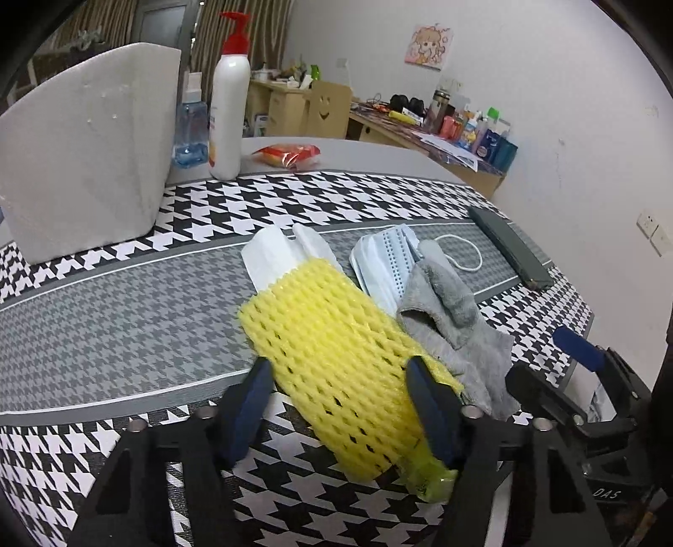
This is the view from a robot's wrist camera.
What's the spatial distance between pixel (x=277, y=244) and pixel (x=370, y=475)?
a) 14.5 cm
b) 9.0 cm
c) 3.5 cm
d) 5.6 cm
a
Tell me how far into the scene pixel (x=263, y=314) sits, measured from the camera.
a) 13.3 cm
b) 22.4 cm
a
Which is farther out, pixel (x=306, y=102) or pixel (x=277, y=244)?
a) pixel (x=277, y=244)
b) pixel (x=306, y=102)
b
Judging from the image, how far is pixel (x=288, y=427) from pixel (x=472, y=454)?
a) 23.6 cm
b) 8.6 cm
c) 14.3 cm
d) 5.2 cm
b
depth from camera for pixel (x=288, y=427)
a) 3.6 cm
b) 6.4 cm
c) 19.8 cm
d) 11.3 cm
d
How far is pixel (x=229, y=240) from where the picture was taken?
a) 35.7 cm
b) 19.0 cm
b
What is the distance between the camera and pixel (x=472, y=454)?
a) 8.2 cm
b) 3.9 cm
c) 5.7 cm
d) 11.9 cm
c
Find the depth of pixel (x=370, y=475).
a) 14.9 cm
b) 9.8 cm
b
